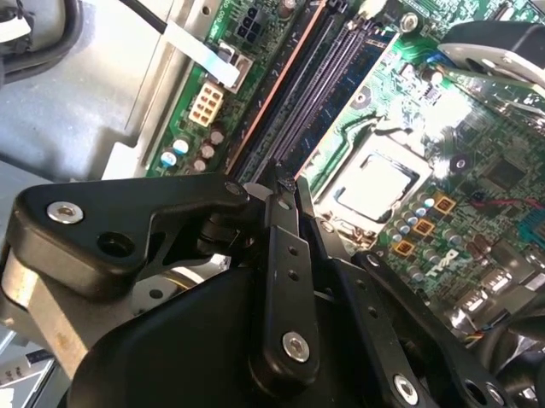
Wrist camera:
How far back from the lens is pixel (450, 370)? Tell me briefly.
Answer: The camera is 3.1 in from pixel (450, 370).
Can you measure pixel (379, 157) to pixel (90, 356)? Tell me briefly.
Answer: Best guess: 6.7 in.
Where along the depth axis is pixel (379, 157), counting from the camera? Tell me briefly.
Answer: It's about 7.4 in away.
Pixel (91, 132) or pixel (57, 218): which one is farther away from the camera? Tell me briefly.
Answer: Pixel (91, 132), by depth.
Tell me the distance from the camera to pixel (85, 87). Tell me briefly.
Answer: It's about 7.1 in away.
distance pixel (450, 370) and pixel (57, 218)
Tell me briefly.
Answer: It comes to 3.7 in.
I'd like to know how much farther pixel (495, 152) is than pixel (90, 356) from where the camera is. Tell me briefly.
Answer: The gap is 5.5 in.
